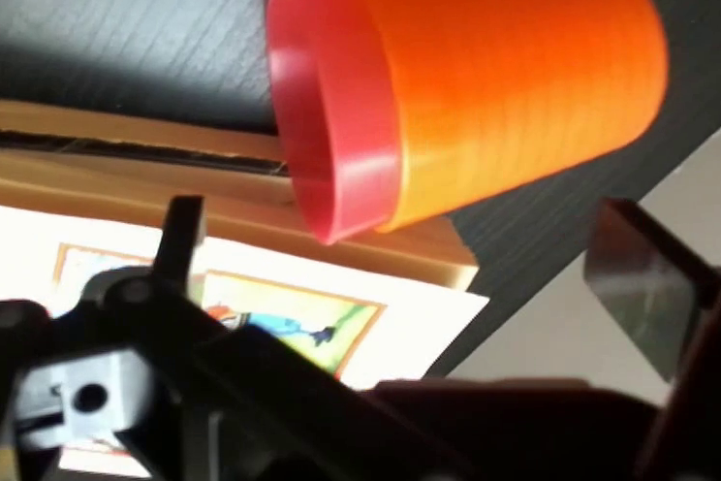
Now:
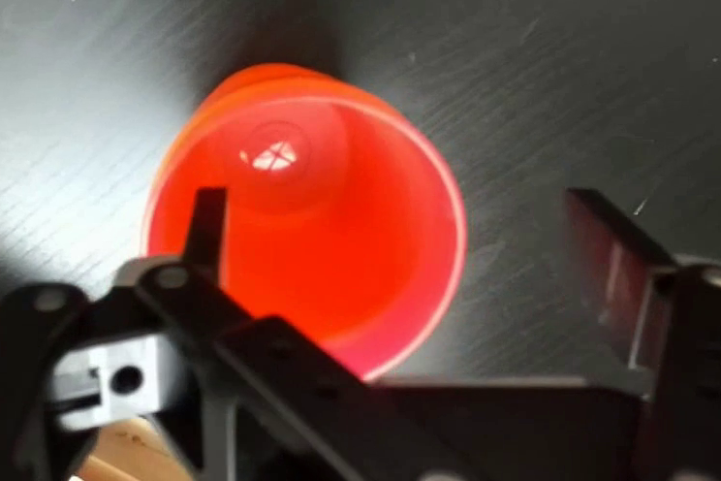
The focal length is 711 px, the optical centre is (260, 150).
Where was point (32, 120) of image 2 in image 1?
out of view
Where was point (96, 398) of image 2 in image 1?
on the gripper
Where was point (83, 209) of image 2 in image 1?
out of view
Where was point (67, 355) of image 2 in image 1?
on the gripper
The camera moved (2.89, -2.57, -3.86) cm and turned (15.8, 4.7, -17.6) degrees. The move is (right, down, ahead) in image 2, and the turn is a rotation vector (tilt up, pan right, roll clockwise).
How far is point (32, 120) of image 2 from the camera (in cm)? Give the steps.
Match in image 1: out of view, so can't triangulate
Depth by eye ≈ 26.2 cm
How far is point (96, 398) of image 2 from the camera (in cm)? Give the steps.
Match in image 1: it moves with the camera, so can't triangulate
Depth by eye ≈ 11.5 cm
